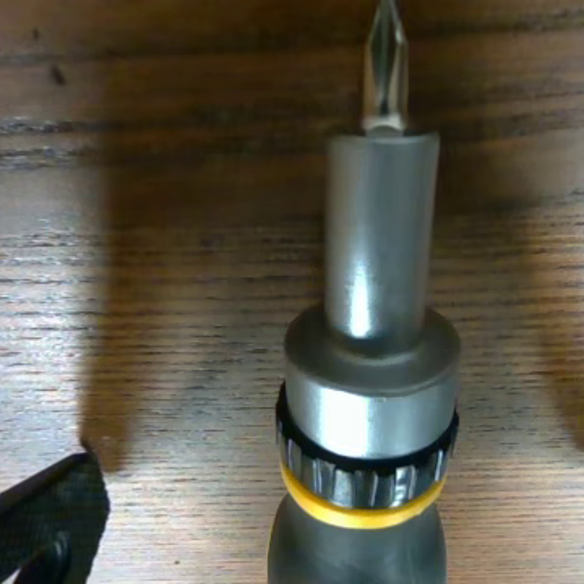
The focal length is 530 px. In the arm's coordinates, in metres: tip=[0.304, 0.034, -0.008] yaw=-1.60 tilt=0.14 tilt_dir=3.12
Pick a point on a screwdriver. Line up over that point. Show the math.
Screwdriver: at (373, 346)
Spot straight below the gripper: (353, 456)
Error right in the picture: about 0.002 m
Error up in the picture: about 0.042 m
Picture right, in the arm's axes = (cos(yaw), sin(yaw)) = (cos(-1.60), sin(-1.60)) = (-0.029, -1.000)
Picture up, in the arm's axes = (-sin(yaw), cos(yaw)) = (1.000, -0.029)
Move = error right * picture right + error up * picture up = 0.002 * (-0.029, -1.000) + 0.042 * (1.000, -0.029) = (0.042, -0.003) m
Target = tip + move = (0.304, 0.034) + (0.042, -0.003) = (0.346, 0.031) m
Distance to move = sqrt(0.042^2 + (-0.003)^2) = 0.042 m
Lined up to begin with (within 0.02 m)? 0.042 >= 0.02, so no
